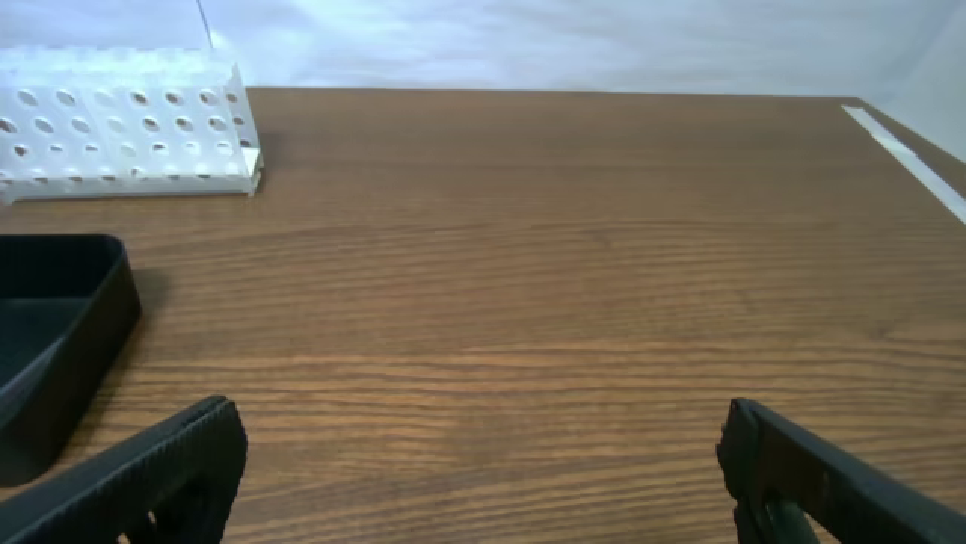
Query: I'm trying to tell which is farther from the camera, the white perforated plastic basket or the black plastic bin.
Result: white perforated plastic basket
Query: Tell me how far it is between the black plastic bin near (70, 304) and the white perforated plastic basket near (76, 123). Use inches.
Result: 5.4
